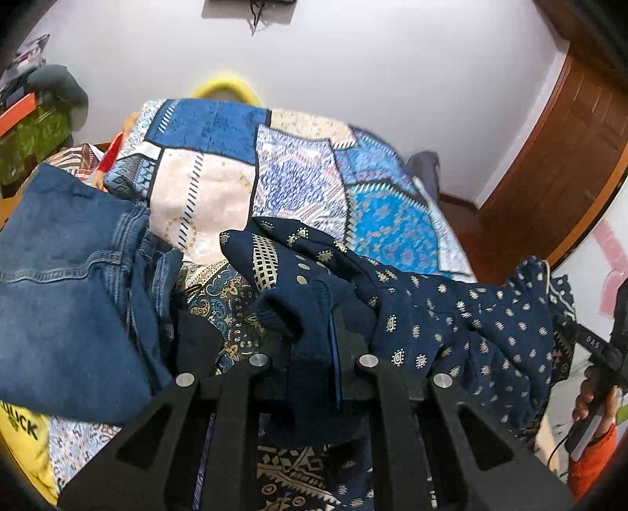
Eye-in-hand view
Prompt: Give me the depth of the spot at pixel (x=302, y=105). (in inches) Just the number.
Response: 41.0

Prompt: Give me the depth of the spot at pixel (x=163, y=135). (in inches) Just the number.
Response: 11.6

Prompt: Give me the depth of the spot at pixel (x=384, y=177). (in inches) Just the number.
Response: 17.4

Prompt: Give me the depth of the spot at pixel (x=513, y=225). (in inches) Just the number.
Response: 55.8

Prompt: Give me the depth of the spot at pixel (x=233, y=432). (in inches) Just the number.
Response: 1.8

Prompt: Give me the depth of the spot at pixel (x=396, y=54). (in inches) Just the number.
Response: 33.1

